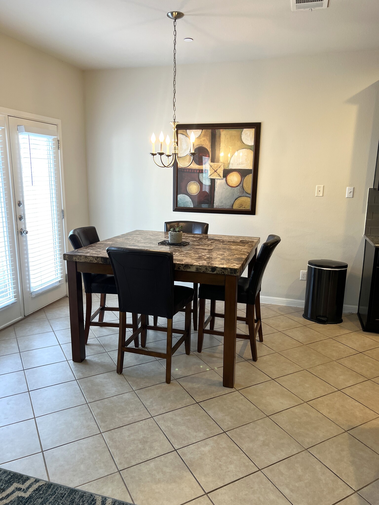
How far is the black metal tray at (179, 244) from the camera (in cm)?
292.2
